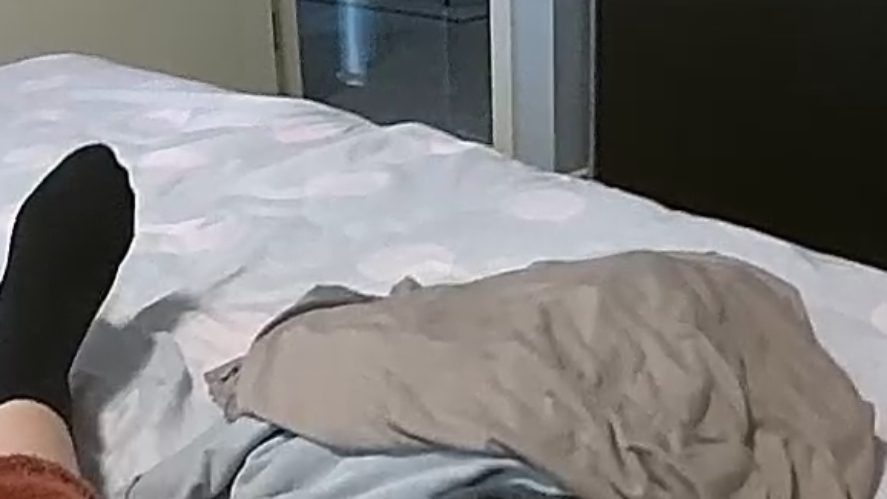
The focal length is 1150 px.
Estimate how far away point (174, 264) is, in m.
0.86
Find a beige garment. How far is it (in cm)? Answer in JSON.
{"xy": [674, 390], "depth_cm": 53.9}
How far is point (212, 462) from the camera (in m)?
0.58
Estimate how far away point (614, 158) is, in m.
2.20
